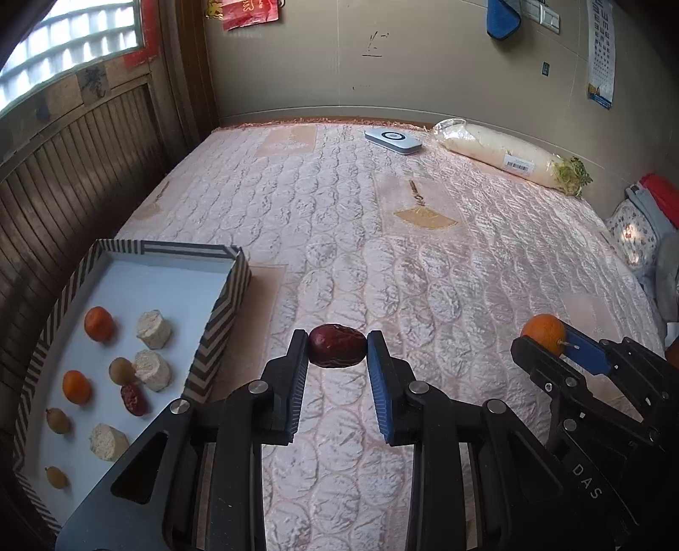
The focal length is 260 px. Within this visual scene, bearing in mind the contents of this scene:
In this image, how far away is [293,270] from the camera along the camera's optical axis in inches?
9.12

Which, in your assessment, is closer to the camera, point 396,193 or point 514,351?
point 514,351

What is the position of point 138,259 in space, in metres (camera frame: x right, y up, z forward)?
(-0.219, 0.020, 0.230)

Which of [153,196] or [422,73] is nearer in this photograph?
[153,196]

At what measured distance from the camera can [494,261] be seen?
23.9 centimetres

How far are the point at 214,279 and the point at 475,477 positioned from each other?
238 mm

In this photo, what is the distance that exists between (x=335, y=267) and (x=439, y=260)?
0.331 ft

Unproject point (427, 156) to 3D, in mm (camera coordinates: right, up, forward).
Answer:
(155, 206, 391)

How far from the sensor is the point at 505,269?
234mm

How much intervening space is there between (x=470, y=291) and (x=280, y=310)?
6.64 inches

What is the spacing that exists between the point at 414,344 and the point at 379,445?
8.0 cm

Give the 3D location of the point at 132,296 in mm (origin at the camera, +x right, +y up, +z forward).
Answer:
(-210, -20, 210)

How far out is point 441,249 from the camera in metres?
0.253

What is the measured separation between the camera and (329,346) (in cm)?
11.2

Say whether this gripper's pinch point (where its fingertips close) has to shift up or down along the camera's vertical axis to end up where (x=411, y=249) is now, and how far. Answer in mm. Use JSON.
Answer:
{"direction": "up", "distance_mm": 62}

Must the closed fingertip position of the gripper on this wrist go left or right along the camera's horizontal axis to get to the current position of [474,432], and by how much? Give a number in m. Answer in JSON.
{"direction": "right", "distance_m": 0.043}

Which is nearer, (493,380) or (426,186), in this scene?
(493,380)

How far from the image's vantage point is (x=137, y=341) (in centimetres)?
18.0

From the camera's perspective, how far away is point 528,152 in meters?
0.323

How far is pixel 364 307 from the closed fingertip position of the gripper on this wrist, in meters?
0.080

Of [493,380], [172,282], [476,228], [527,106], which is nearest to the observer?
[493,380]

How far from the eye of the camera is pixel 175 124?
50.1 centimetres

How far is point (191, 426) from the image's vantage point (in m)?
0.060

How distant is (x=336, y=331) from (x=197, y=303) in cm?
15.2

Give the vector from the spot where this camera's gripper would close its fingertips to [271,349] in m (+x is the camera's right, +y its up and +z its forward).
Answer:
(-0.047, -0.018, 0.054)

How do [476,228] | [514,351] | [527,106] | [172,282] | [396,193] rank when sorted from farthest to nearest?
1. [527,106]
2. [396,193]
3. [476,228]
4. [172,282]
5. [514,351]

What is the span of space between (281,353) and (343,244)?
4.80 inches
